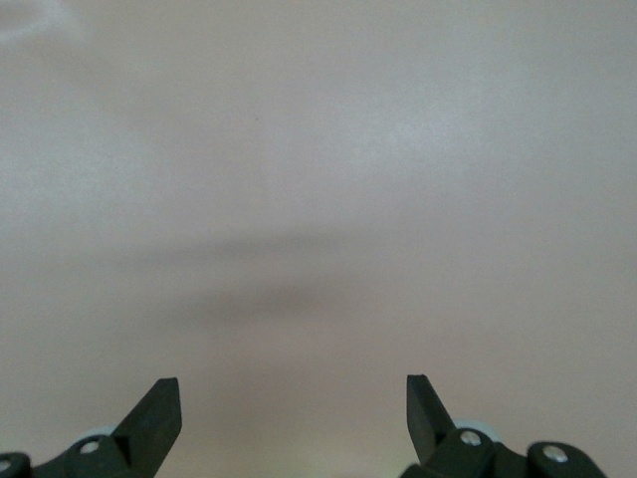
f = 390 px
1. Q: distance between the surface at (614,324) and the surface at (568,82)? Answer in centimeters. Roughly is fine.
About 39 centimeters.
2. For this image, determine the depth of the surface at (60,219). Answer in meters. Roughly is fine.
Estimated at 0.65 meters.
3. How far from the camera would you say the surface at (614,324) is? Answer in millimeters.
It's 615 millimeters away.
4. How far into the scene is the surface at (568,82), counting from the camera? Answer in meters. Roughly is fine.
0.56 meters.
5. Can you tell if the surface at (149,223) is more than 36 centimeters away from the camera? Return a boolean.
True
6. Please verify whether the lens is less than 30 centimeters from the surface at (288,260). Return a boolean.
False
